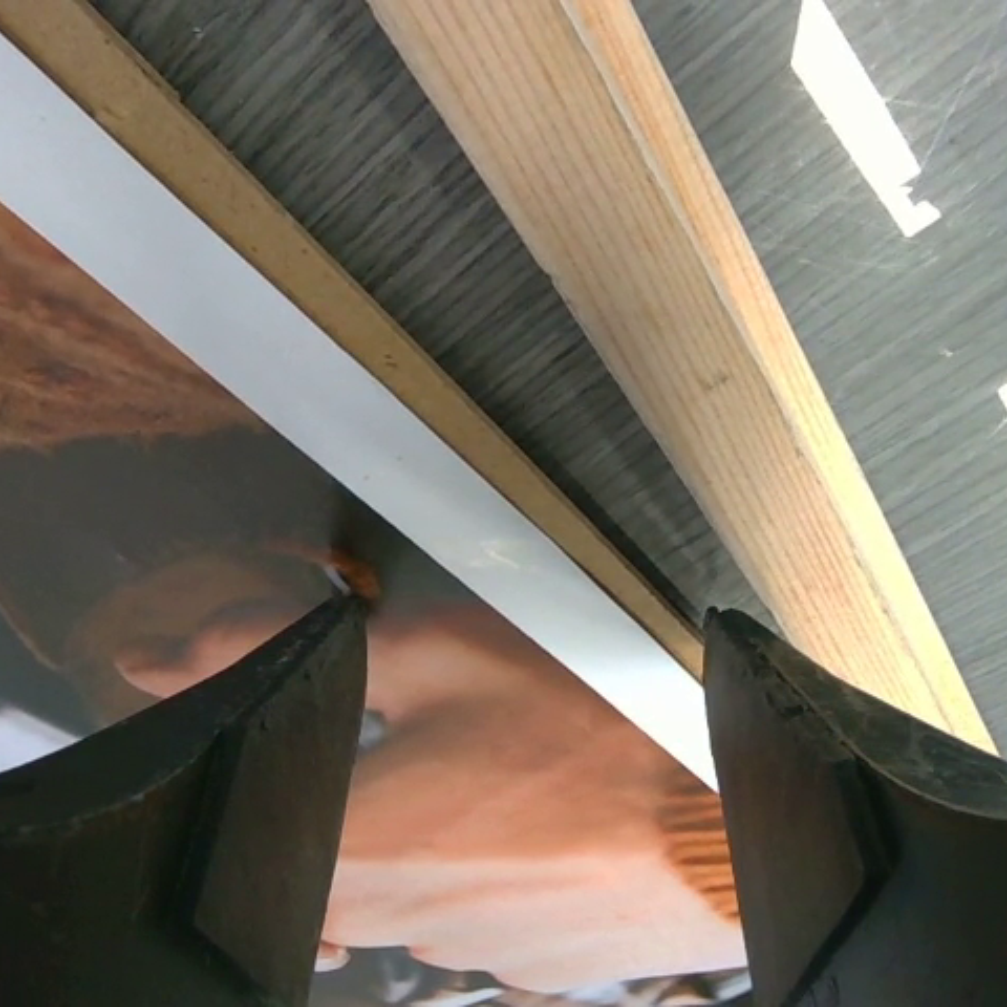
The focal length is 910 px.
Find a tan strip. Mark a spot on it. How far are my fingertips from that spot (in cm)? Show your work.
Where the fingertips would meet: pixel (532, 618), depth: about 14.9 cm
Tan strip: pixel (538, 72), depth: about 9.7 cm
Forward = object depth - fingertip depth = 9.7 - 14.9 = -5.2 cm
Right of the fingertips: about 0.1 cm
Down from the fingertips: about -6.5 cm
Distance = sqrt(forward^2 + right^2 + down^2) = sqrt((-5.2)^2 + 0.1^2 + (-6.5)^2) = 8.3 cm
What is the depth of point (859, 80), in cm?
10.5
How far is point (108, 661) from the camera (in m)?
0.155
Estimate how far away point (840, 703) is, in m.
0.098
